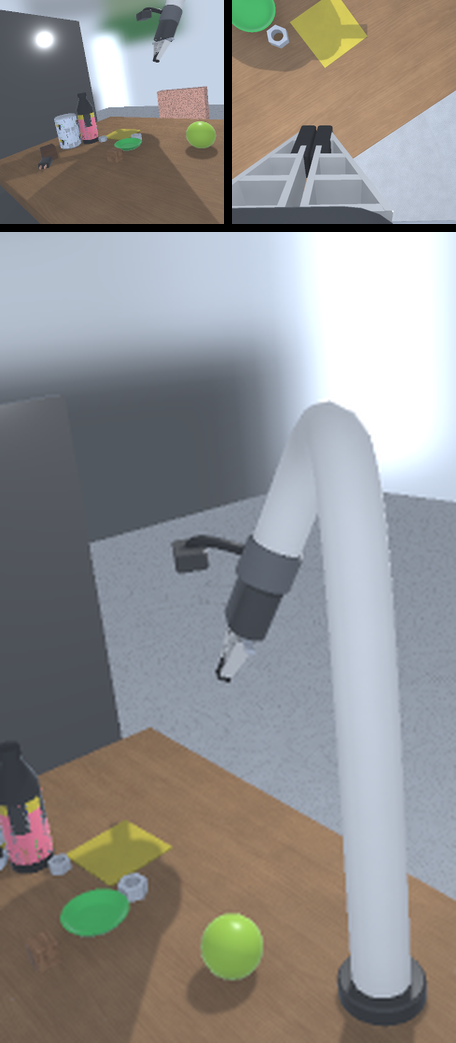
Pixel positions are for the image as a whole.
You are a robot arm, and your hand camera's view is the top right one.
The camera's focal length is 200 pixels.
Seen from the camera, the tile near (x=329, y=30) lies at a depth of 37.7 centimeters.
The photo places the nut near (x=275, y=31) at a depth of 36.3 centimeters.
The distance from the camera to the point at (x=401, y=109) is 39.5 centimeters.
